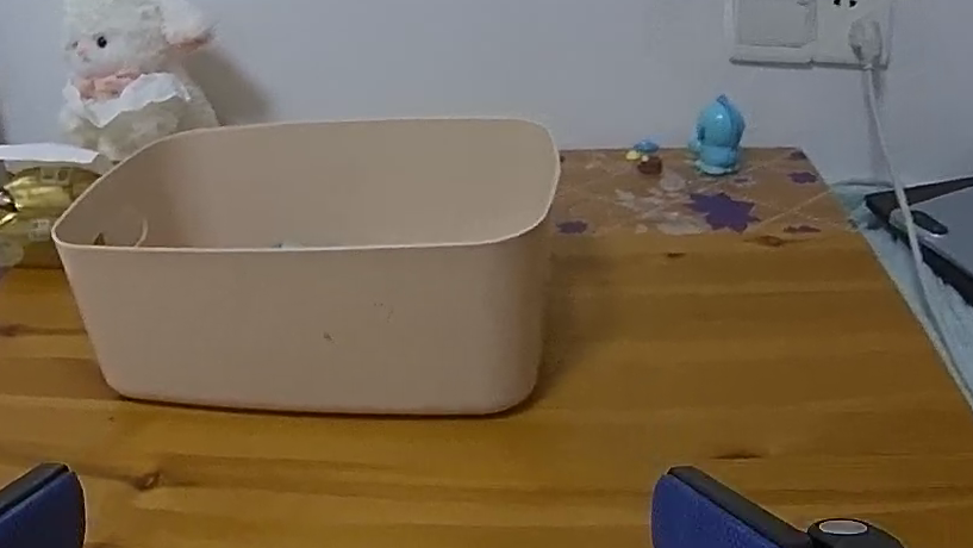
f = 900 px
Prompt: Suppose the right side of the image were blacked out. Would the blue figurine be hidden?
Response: Yes.

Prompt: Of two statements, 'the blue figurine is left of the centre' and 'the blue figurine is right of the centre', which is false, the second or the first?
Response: The first.

